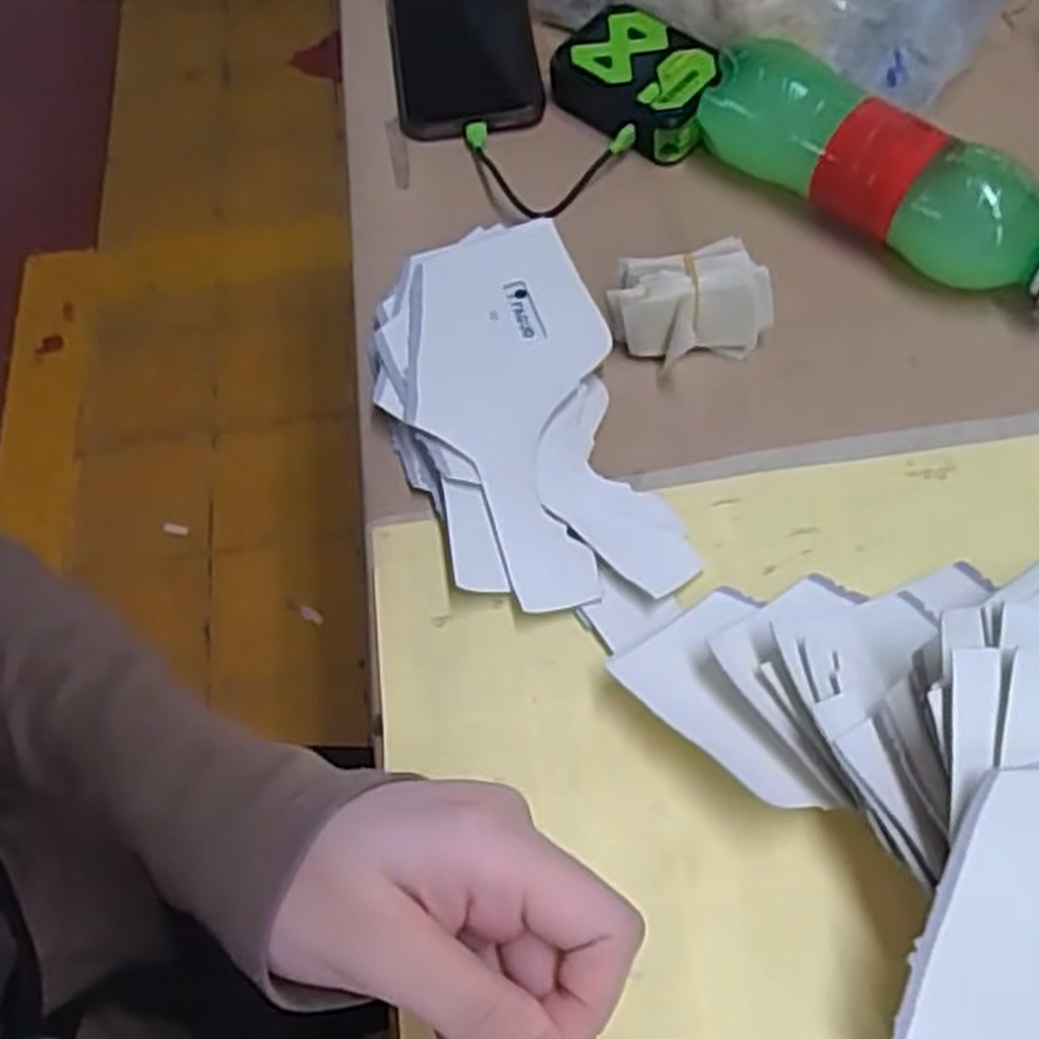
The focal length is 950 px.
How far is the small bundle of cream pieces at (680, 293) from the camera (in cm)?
45.9
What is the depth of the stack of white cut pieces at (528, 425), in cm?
44.1
